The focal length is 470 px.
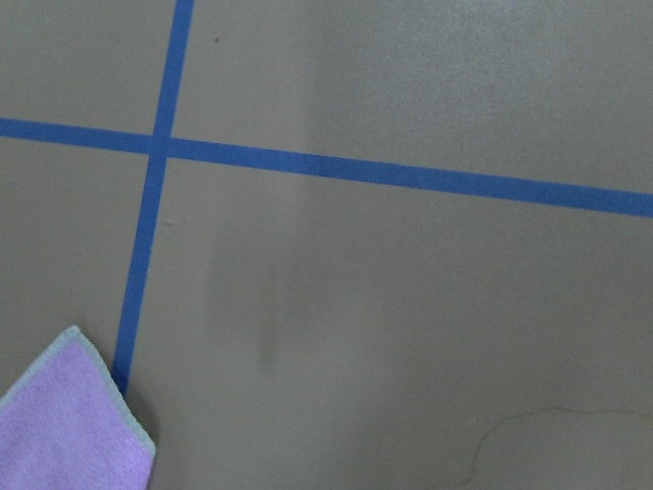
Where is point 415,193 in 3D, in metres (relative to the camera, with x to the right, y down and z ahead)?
(0.041, -0.023, 0.220)

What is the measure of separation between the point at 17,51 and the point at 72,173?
7.8 centimetres

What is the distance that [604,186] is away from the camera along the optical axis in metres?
0.208

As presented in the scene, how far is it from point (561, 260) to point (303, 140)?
131 mm

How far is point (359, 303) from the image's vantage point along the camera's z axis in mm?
221

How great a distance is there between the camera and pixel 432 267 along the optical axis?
0.217 m

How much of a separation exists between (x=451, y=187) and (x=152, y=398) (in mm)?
178

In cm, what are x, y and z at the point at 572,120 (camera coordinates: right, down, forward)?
(11.0, -5.5, 21.1)

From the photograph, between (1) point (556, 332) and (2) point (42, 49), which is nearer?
(1) point (556, 332)

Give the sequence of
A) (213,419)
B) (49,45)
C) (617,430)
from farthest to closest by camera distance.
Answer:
(49,45), (213,419), (617,430)

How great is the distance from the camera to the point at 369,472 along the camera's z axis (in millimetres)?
217

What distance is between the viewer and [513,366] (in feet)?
0.687

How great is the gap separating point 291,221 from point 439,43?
109 mm

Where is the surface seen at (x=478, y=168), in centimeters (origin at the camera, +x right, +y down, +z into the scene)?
(6.9, -3.4, 21.6)

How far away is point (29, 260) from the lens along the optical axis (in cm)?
24.9

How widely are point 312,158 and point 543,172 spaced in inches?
4.17

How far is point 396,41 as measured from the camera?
0.225m

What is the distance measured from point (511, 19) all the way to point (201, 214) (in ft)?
0.570

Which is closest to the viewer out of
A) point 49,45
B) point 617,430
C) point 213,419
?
point 617,430

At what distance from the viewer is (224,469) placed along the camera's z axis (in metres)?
0.227

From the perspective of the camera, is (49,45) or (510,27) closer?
(510,27)

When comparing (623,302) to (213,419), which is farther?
(213,419)

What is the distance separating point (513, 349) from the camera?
0.210 meters
